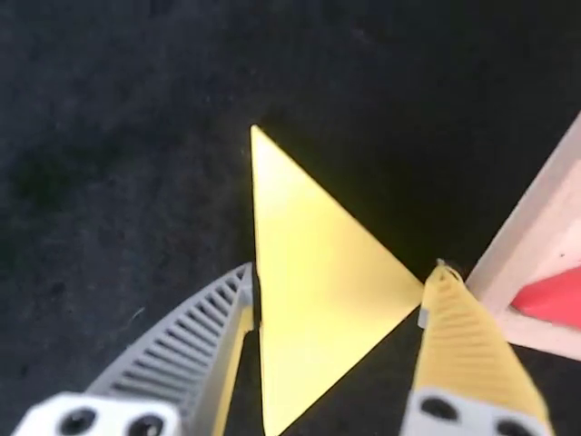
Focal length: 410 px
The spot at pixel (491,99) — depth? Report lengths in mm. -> The camera is 91mm from the spot at pixel (491,99).
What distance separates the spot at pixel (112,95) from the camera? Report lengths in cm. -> Close to 9.1cm.
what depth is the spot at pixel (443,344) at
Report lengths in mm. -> 92mm from the camera.
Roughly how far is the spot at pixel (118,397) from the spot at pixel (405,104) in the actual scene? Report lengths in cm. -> Best guess: 8.3cm.
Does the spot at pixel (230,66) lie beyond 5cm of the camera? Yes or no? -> Yes
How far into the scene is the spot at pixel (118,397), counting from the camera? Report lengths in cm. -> That's 7.8cm.
